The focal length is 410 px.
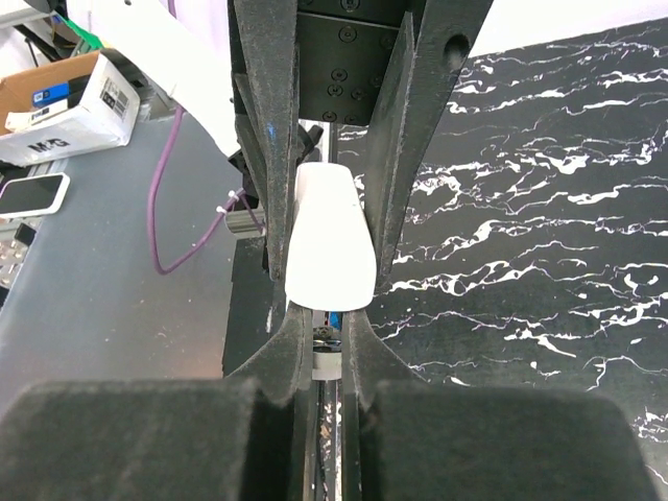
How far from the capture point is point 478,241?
472mm

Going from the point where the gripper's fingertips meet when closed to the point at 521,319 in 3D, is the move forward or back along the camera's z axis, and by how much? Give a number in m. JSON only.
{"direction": "forward", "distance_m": 0.268}

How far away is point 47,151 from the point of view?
0.727m

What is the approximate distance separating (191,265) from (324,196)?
0.460 meters

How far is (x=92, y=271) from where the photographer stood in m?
0.601

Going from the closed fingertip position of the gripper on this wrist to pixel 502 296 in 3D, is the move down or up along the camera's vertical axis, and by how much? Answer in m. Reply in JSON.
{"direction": "down", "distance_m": 0.025}

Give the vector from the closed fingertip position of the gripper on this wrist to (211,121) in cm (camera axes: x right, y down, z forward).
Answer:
(-12.6, -15.7, 27.2)

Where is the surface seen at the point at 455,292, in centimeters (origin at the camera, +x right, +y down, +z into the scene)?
(13.3, 4.2, 44.8)

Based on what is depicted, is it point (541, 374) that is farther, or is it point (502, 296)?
point (502, 296)

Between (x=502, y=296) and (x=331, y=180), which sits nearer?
(x=331, y=180)

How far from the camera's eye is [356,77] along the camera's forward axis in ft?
0.534

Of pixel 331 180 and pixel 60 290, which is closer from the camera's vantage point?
pixel 331 180

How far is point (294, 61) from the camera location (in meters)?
0.122

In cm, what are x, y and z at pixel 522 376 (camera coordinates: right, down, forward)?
(18.1, 11.7, 39.1)

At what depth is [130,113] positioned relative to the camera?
0.754m

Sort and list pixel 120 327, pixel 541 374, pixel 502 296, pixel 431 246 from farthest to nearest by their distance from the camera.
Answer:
pixel 120 327 > pixel 431 246 > pixel 502 296 > pixel 541 374

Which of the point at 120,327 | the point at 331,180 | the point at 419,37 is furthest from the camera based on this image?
the point at 120,327

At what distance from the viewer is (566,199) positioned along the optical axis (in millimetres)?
471

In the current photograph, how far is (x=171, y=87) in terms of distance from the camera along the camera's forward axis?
1.325 feet

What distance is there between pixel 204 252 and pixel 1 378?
318 mm

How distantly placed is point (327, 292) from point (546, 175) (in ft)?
1.519

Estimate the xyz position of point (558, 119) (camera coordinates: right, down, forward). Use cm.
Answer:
(29.3, -17.6, 52.9)

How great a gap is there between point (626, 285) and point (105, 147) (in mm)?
814

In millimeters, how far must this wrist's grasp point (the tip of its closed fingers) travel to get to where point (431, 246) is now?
355

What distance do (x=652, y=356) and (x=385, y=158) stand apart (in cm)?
38.4

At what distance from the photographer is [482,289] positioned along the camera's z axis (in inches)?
17.44

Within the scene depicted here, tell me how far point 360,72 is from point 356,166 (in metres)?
0.416
